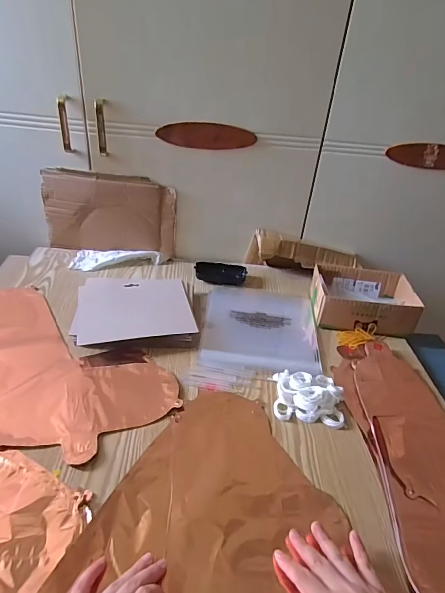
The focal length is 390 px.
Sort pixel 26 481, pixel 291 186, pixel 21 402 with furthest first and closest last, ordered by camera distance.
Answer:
pixel 291 186 → pixel 21 402 → pixel 26 481

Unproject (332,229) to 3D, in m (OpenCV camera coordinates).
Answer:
(0.256, -0.156, 0.902)

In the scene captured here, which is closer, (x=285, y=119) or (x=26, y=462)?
(x=26, y=462)

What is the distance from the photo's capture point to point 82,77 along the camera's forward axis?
0.707 metres

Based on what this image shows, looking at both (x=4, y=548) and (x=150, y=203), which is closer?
(x=4, y=548)

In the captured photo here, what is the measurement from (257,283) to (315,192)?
23.9cm

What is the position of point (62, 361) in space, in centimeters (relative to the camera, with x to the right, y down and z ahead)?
(-25.4, 10.3, 61.7)

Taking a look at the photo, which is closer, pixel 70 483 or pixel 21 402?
pixel 70 483

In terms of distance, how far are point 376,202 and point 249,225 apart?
11.37 inches

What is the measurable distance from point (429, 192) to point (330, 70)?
345 millimetres

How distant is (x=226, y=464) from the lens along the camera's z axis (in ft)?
1.609

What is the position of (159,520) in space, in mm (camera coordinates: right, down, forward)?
(-70, 248, 429)

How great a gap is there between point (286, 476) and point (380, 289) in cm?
48.5

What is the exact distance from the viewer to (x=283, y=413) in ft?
1.850

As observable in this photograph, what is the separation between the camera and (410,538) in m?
0.435

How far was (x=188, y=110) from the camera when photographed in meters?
0.750

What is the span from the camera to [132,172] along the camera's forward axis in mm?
808

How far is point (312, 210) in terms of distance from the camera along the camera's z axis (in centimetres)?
87.9

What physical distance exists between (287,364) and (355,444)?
0.165 metres

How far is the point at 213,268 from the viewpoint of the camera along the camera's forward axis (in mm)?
846

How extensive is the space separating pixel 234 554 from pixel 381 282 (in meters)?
0.601

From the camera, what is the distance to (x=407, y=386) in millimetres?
607

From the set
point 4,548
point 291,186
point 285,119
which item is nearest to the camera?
point 4,548
